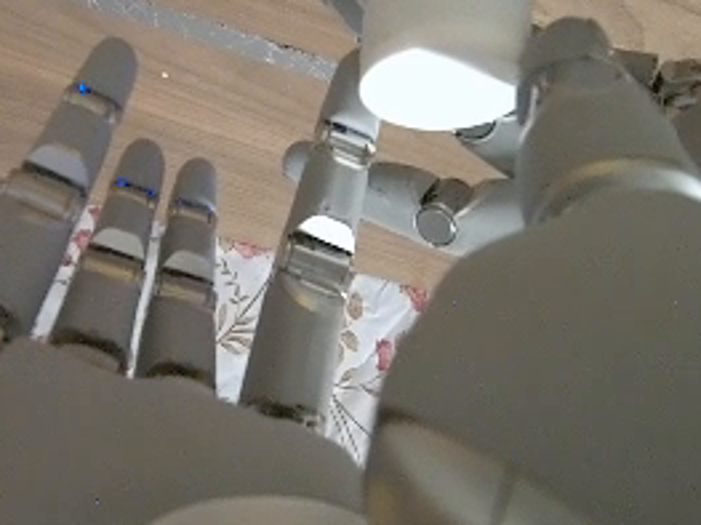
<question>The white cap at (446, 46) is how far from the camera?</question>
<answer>About 0.139m.</answer>
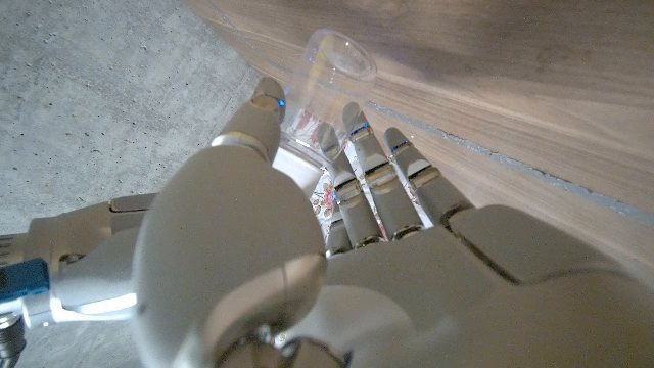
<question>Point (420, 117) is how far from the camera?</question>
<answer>About 0.254m.</answer>
